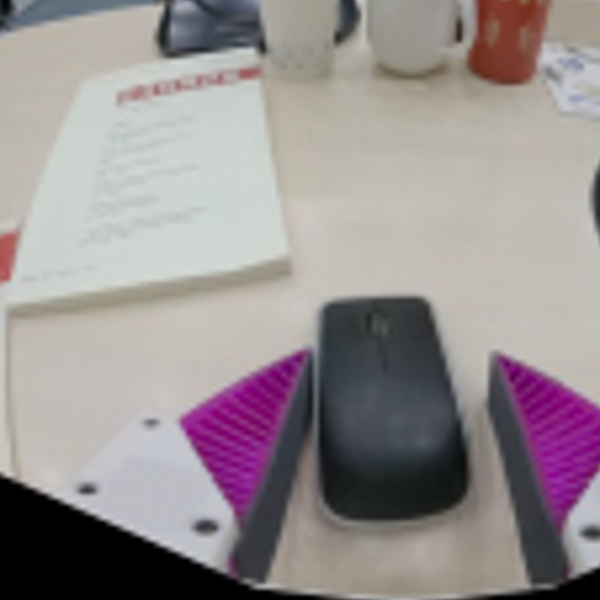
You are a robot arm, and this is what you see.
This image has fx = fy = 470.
Of the point at (517, 66) and the point at (209, 491), the shallower in depth is the point at (209, 491).
Between the point at (528, 161) and the point at (438, 76), the one that lies farther from the camera is the point at (438, 76).
Looking at the point at (528, 342) and the point at (294, 188), the one further back is the point at (294, 188).
The 3D distance between the point at (528, 161) and the point at (294, 188) comes to 16.0cm.
The point at (331, 289) sits 24.1cm from the camera.
The 3D distance between the point at (209, 491) and the point at (517, 66) comes to 37.5cm.
